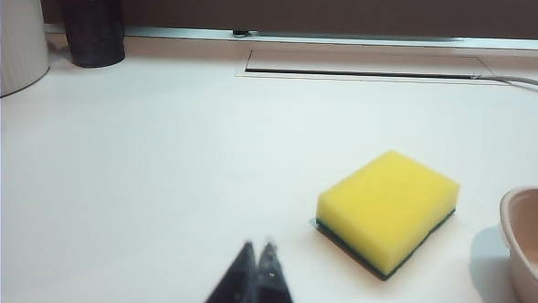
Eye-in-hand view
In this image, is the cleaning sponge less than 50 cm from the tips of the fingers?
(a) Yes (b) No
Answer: (a)
